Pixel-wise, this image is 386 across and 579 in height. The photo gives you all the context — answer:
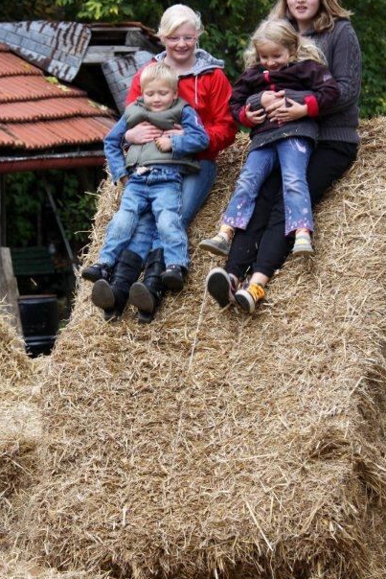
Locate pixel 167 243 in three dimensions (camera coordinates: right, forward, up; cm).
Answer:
(-12, 1148, 22)

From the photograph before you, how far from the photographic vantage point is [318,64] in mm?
11532

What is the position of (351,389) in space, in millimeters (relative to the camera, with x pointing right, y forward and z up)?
(650, 10065, -409)

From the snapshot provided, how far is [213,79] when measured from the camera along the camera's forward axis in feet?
40.1

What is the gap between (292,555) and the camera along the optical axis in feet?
31.6

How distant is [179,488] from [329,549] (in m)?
0.84

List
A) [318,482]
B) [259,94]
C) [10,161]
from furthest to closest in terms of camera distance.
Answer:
[10,161] → [259,94] → [318,482]

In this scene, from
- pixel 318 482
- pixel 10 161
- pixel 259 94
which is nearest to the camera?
pixel 318 482

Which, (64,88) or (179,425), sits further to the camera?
(64,88)

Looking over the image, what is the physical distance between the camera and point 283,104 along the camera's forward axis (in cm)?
1139

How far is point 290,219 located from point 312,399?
123 centimetres

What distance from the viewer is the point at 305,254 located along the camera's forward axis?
11.0m

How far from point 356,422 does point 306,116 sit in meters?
2.04

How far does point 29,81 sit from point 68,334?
10976 millimetres

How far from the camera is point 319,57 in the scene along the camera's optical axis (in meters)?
11.6

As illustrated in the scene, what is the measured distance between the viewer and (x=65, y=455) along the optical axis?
1079cm

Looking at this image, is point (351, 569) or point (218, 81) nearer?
point (351, 569)

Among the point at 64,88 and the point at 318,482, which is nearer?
the point at 318,482

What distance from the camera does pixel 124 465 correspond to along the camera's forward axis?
10505mm

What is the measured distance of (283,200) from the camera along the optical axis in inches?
444

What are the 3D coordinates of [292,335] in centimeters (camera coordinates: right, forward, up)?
(43, 1067, -20)

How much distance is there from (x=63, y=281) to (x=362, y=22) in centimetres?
501

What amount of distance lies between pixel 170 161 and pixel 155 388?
145 cm
